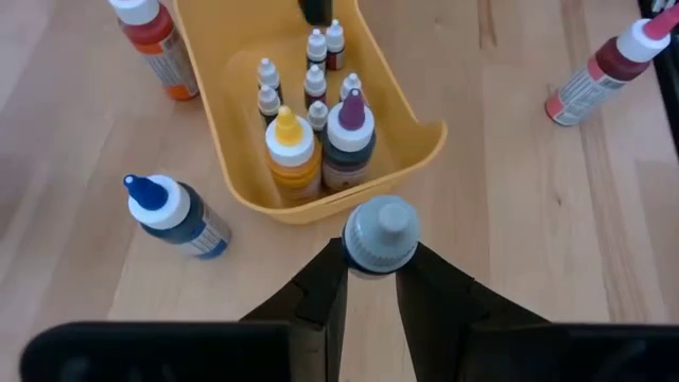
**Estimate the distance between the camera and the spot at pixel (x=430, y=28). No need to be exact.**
0.35 meters.

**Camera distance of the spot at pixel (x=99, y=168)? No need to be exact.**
0.28 meters.

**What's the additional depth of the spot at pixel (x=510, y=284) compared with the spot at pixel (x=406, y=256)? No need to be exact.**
0.19 meters.

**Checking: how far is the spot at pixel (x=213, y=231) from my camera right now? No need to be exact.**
0.23 meters.

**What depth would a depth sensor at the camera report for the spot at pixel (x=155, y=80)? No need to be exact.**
0.31 meters.

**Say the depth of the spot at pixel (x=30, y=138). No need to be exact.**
0.29 meters.

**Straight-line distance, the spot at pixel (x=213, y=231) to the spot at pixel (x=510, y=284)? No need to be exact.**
0.23 meters.

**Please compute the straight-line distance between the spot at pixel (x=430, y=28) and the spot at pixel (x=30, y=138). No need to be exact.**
0.38 meters.

